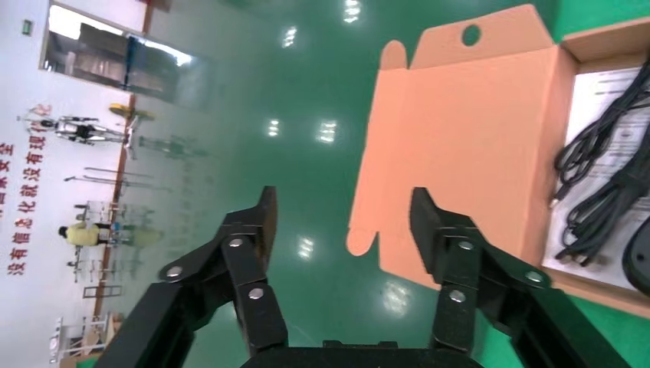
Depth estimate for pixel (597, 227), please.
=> about 29 centimetres
